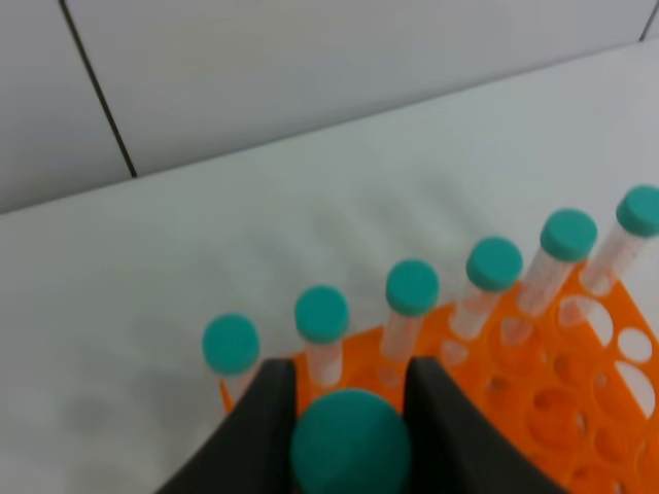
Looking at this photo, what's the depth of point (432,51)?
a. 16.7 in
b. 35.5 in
a
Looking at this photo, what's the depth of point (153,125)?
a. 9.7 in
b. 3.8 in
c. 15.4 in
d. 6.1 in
c
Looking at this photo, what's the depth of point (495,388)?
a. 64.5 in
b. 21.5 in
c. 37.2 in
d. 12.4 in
d
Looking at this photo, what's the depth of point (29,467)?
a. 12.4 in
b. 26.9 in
a
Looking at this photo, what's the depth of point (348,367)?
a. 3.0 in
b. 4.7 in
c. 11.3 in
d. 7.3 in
c
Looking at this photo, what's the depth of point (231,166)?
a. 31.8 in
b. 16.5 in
b
